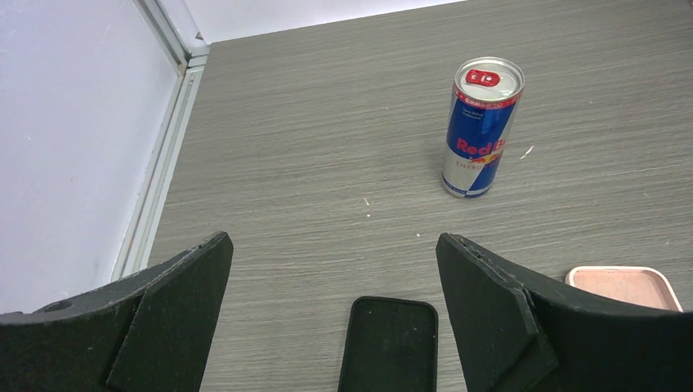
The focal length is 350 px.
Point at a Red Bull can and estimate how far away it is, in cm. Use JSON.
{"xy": [481, 126], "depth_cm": 28.0}
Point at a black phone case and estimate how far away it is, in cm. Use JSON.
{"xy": [391, 344], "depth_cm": 29.6}
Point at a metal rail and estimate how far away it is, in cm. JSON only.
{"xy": [158, 175], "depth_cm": 47.0}
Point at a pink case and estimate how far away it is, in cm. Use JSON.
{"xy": [624, 282], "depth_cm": 29.7}
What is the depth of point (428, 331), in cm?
29.8
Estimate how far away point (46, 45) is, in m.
0.370
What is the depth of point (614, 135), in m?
0.385
